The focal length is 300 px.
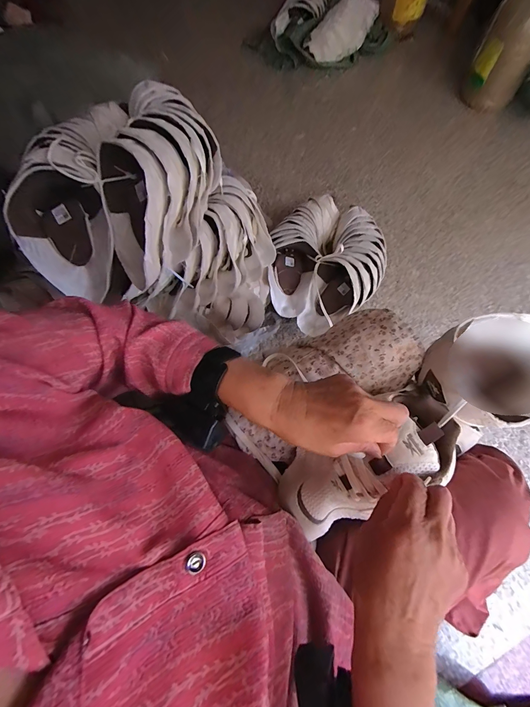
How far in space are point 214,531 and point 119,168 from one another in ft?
1.73

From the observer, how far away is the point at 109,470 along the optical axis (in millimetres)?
222

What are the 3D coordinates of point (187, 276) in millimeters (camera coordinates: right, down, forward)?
(-144, -145, 577)

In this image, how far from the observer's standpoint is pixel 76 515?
18.0 cm

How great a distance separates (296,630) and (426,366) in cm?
31.5

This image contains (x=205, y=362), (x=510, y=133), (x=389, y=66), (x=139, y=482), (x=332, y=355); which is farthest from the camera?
(x=389, y=66)

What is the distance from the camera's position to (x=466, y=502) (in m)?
0.32

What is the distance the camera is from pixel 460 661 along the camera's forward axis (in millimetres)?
599

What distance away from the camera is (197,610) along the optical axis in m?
0.19

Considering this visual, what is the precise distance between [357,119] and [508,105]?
0.61 metres

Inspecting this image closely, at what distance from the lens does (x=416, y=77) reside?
4.317ft

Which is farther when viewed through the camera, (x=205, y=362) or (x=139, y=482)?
(x=205, y=362)

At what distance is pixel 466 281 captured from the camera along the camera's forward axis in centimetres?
90.9

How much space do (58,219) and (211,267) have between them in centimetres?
26.2

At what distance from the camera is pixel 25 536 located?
165 mm

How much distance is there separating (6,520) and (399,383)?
38.7cm

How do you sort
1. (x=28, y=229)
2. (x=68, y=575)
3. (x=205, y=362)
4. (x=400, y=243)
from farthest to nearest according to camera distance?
(x=400, y=243) → (x=28, y=229) → (x=205, y=362) → (x=68, y=575)

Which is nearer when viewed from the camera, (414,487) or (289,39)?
(414,487)

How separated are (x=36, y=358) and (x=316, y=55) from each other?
1555 mm

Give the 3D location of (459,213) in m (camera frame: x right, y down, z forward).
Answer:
(0.679, -0.485, 1.001)

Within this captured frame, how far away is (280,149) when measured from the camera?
110.2 cm

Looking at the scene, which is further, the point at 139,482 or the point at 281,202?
the point at 281,202

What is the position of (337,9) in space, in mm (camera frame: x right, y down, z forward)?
(285, -1320, 1145)
